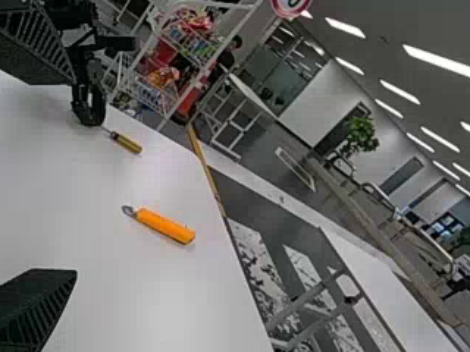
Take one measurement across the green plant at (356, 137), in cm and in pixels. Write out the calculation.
Actual size: about 74.0 cm
Endpoints: (351, 119), (361, 151)
Size in the image = sqrt((361 - 351)^2 + (151 - 119)^2) = 34 px
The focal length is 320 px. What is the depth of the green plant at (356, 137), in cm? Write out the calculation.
Depth = focal length * actual size / size in the image = 320 * 74.0 / 34 = 696.5 cm
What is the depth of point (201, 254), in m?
0.619
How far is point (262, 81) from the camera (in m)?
7.106
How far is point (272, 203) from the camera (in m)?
3.682
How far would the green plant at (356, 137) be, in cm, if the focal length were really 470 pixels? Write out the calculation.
Depth = focal length * actual size / size in the image = 470 * 74.0 / 34 = 1022.9 cm
